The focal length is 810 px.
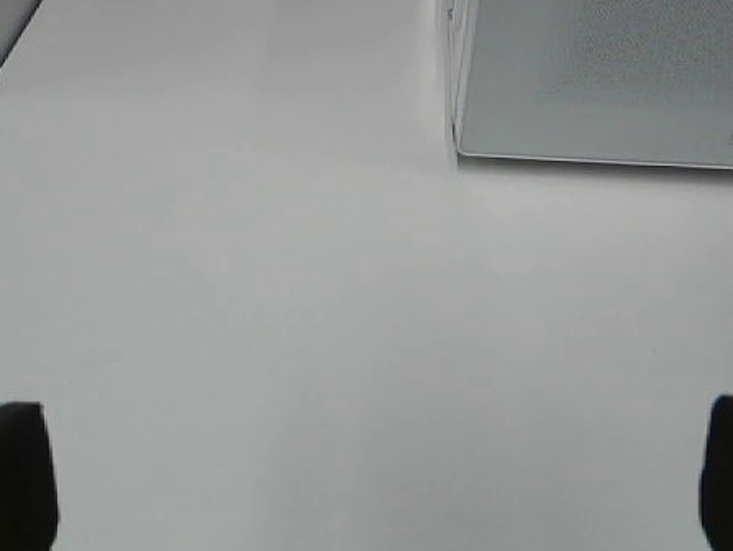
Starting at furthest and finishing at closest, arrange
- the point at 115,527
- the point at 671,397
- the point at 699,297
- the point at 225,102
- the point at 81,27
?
the point at 81,27, the point at 225,102, the point at 699,297, the point at 671,397, the point at 115,527

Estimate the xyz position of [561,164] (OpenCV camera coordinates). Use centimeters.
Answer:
(12.5, -7.1, 51.5)

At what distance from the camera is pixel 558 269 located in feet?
1.510

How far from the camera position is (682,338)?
1.408ft

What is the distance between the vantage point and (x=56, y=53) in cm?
59.7

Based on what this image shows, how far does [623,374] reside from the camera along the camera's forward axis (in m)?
0.416

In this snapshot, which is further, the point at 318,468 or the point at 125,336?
the point at 125,336

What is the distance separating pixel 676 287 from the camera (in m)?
0.451

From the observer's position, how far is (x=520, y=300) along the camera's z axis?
1.466 feet

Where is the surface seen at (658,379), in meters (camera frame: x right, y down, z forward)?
(0.149, 0.053, 0.413)

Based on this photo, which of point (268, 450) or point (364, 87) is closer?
point (268, 450)

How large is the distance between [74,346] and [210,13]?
1.032 ft

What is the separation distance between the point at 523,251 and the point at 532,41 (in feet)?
0.389

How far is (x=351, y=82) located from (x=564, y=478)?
31.9 centimetres

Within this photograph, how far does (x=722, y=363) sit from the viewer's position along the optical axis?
1.376 feet

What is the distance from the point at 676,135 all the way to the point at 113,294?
338mm

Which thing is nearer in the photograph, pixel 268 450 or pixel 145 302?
pixel 268 450

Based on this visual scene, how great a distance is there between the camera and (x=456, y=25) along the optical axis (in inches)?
21.18

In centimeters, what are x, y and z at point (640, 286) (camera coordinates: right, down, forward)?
(15.4, 0.6, 45.2)

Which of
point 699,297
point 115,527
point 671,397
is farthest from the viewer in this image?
point 699,297

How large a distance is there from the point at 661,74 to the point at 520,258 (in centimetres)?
12.8

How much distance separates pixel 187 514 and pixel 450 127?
0.301 metres

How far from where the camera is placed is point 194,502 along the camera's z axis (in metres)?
0.374
